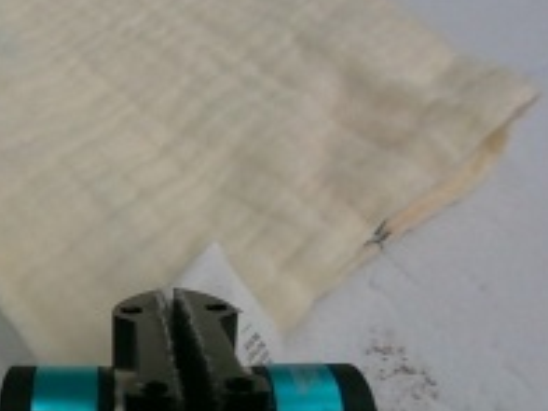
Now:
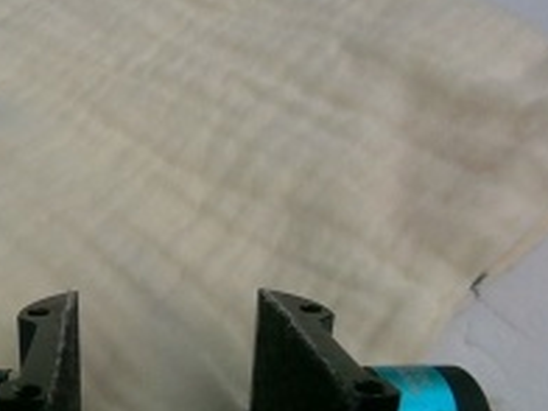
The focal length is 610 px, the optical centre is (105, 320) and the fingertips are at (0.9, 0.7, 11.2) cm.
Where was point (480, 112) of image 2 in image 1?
[394, 104]
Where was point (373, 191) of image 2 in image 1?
[304, 152]
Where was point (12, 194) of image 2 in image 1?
[4, 114]
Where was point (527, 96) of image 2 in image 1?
[430, 95]
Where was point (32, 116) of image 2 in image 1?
[31, 54]
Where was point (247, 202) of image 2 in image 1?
[201, 149]
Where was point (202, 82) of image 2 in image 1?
[178, 50]
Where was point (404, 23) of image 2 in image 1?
[346, 26]
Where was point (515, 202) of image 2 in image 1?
[413, 171]
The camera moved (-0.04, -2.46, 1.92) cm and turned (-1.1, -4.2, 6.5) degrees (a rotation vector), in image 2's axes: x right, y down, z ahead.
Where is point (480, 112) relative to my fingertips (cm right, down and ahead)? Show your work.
Same point in image 1: (394, 104)
Lens distortion: small
Without the rotation = (394, 104) rotated by (1.1, 4.2, -6.5) degrees = (425, 47)
Parallax in y = 47 - 112 = -65 px
Pixels from centre = 47 - 320 = -273 px
Depth = (focal length * move down - pixels from centre * move ahead) / parallax = (610 * (-2.46) - (-273) * 1.92) / (-65) = (-1500.6 - (-524.16)) / (-65) = -976.44 / (-65) = 15.0 cm
Right of the camera = (x - centre x) * depth / focal length = (480 - 105) * 15.0 / 610 = 9.2 cm
Down from the camera = (y - centre y) * depth / focal length = (112 - 320) * 15.0 / 610 = -5.1 cm
From the fingertips = (right, down, depth) - fingertips = (9.2, -5.1, 15.0) - (0.9, 0.7, 11.2) = (8.3, -5.8, 3.8) cm
Between the fingers? no
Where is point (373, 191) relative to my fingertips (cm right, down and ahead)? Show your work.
Same point in image 1: (304, 152)
Lens distortion: small
Without the rotation = (304, 152) rotated by (1.1, 4.2, -6.5) degrees = (334, 110)
Parallax in y = 110 - 191 = -81 px
Pixels from centre = 110 - 320 = -210 px
Depth = (focal length * move down - pixels from centre * move ahead) / parallax = (610 * (-2.46) - (-210) * 1.92) / (-81) = (-1500.6 - (-403.2)) / (-81) = -1097.4 / (-81) = 13.5 cm
Right of the camera = (x - centre x) * depth / focal length = (373 - 105) * 13.5 / 610 = 5.9 cm
Down from the camera = (y - centre y) * depth / focal length = (191 - 320) * 13.5 / 610 = -2.9 cm
From the fingertips = (right, down, depth) - fingertips = (5.9, -2.9, 13.5) - (0.9, 0.7, 11.2) = (5.0, -3.6, 2.3) cm
Between the fingers? no
